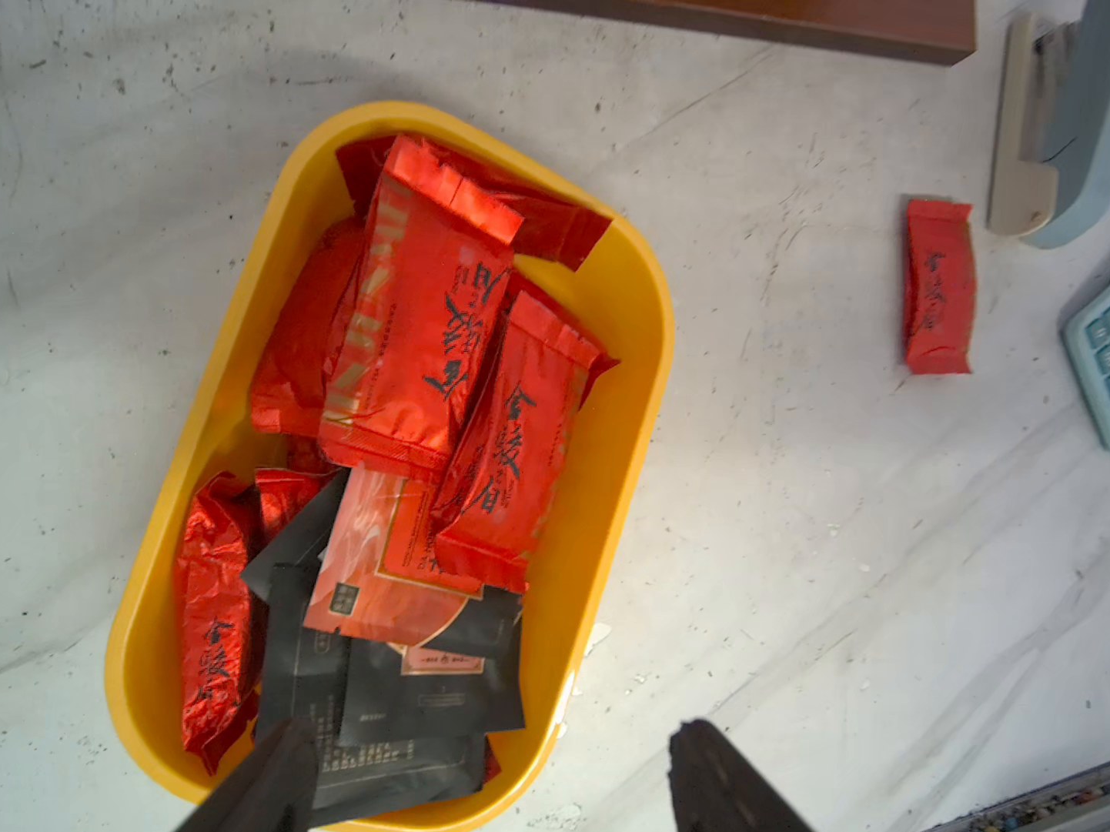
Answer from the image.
**Question:** With the camera turning rightward, would whatever is at the centre of the current view leave the shot earlier or later than the paler red flat pack?
**Answer:** later

**Question:** If a level laser beam moves upward across the image from its bottom, which of the black sachets located at 415,702 or the paler red flat pack does it cross first?
**Answer:** the black sachets

**Question:** Suppose a haze effect is added that grows stronger toward the bottom of the picture; which of the black sachets located at 415,702 or the paler red flat pack looks hazier?
**Answer:** the black sachets

